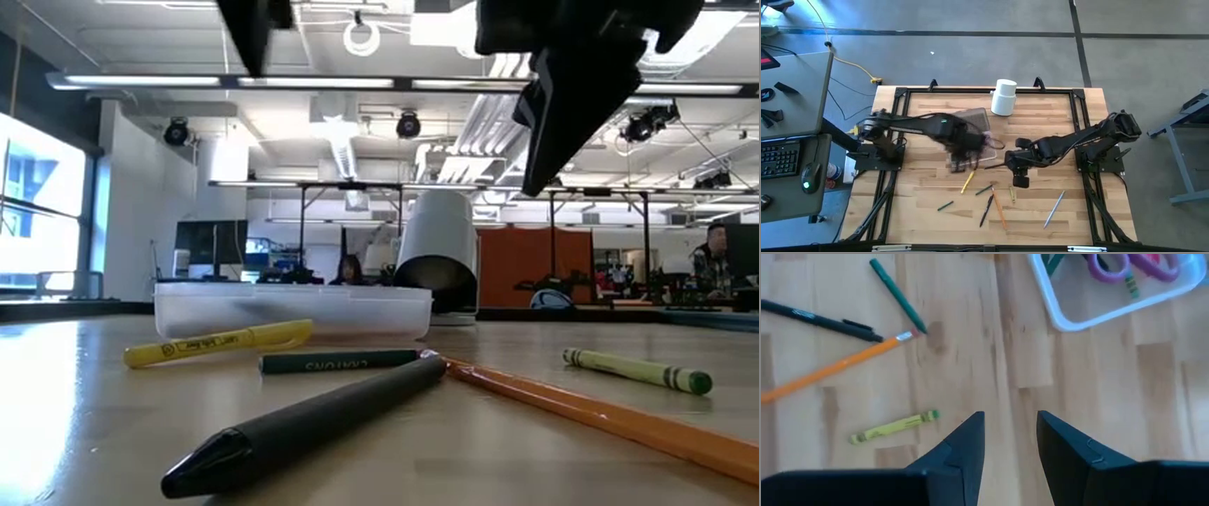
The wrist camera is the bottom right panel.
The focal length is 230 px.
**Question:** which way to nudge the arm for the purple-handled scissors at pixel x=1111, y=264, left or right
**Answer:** right

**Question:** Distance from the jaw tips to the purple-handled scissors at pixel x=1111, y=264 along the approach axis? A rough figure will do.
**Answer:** 16cm

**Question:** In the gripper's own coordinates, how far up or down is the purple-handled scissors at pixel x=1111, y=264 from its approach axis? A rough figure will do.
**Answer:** up: 9cm

